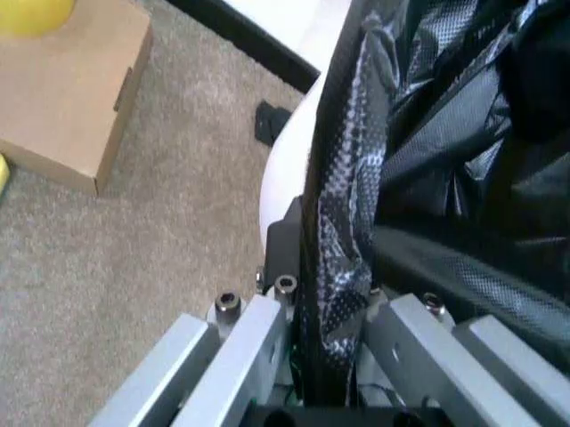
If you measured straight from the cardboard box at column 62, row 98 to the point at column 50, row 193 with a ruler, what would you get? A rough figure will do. It comes to 9 centimeters.
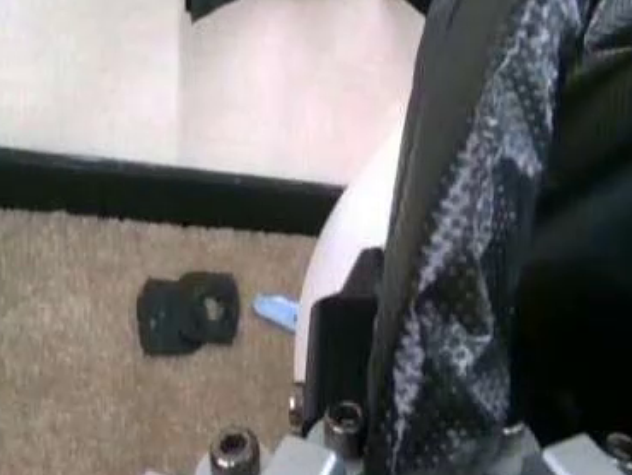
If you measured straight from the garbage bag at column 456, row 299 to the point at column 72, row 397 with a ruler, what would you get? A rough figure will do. It comes to 42 centimeters.
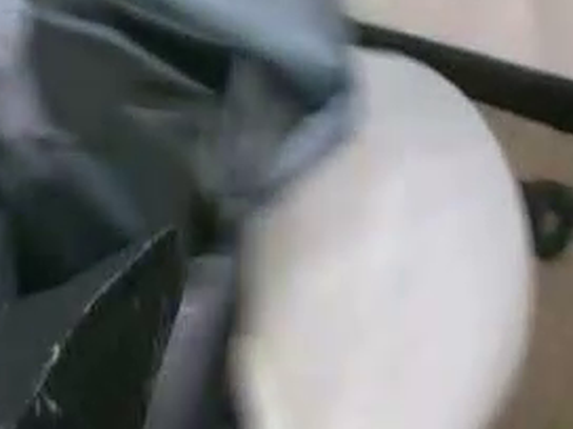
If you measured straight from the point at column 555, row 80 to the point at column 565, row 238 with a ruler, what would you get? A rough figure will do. It comes to 11 centimeters.
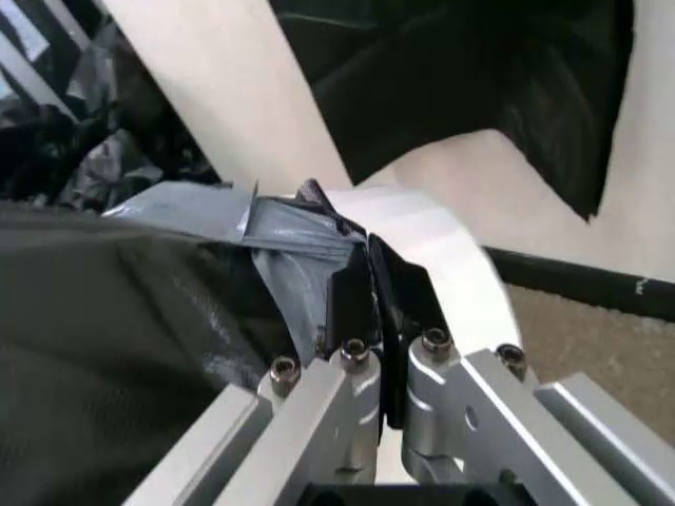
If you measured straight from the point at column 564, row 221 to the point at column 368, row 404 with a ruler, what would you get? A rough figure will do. It comes to 43 centimeters.
